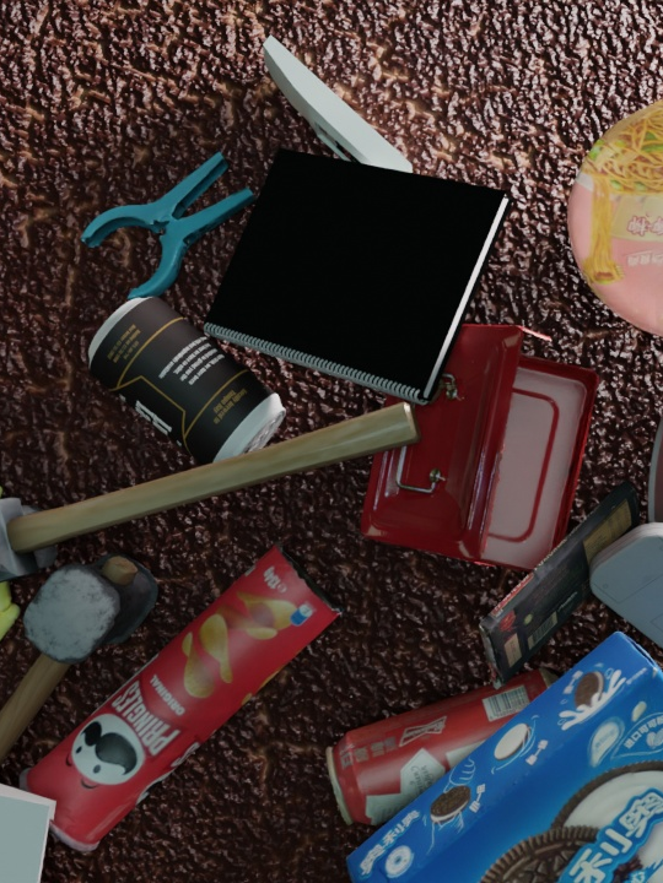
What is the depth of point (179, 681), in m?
0.743
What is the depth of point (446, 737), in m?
0.754
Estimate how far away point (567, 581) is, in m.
0.769
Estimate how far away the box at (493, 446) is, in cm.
79.4
